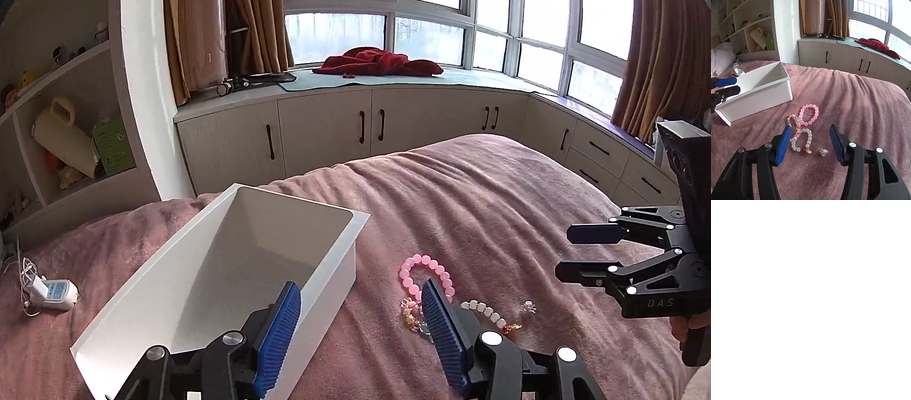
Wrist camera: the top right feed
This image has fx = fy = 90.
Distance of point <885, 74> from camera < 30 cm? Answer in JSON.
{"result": false}
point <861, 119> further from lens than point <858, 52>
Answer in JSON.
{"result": false}
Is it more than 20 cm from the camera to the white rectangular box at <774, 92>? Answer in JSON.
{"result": true}
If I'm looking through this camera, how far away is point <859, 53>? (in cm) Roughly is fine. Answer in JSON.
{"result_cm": 73}
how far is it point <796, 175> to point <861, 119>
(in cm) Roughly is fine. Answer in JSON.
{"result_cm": 23}
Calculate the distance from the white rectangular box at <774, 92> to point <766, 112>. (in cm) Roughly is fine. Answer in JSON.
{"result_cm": 8}
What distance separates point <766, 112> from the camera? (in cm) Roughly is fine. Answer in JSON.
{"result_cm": 30}
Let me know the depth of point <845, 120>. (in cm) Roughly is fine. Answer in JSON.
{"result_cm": 26}
